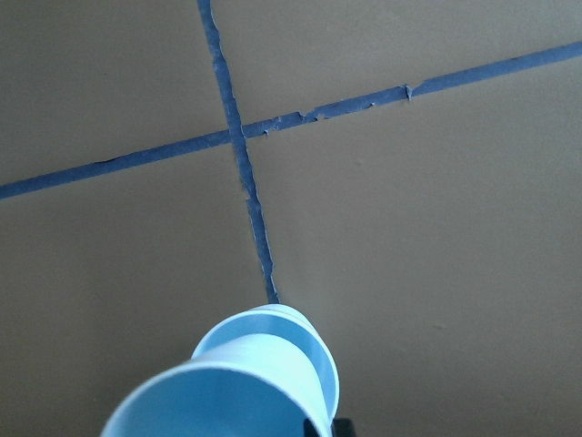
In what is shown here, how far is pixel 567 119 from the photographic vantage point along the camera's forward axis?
0.293 meters

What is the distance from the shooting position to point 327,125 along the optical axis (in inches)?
11.79

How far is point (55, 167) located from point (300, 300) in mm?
203

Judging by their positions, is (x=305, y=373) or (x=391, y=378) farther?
(x=391, y=378)

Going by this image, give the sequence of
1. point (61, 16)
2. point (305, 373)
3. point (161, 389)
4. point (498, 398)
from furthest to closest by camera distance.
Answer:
1. point (61, 16)
2. point (498, 398)
3. point (305, 373)
4. point (161, 389)

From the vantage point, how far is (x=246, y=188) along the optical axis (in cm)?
30.0

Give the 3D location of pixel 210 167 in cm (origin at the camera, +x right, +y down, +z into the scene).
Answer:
(-5.9, -3.6, 30.2)

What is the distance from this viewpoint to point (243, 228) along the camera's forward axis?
0.982 feet

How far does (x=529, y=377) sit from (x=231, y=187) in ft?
0.803

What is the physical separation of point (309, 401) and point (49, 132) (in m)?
0.265

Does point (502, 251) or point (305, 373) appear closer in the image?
point (305, 373)

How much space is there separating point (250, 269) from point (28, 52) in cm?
23.0

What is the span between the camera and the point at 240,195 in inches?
11.82

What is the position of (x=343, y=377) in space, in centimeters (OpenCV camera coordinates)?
(3.6, 11.1, 29.3)

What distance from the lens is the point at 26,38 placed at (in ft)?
1.021

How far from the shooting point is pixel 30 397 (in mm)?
301

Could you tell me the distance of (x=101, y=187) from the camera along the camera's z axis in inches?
11.99

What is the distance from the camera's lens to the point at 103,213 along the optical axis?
0.997ft

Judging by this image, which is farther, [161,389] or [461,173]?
[461,173]

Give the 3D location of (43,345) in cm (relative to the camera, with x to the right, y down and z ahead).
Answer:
(-17.9, 9.2, 30.2)

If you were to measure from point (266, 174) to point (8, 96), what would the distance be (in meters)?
0.201

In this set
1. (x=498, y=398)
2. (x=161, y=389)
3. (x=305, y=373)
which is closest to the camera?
(x=161, y=389)

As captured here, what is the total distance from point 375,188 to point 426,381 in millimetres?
138
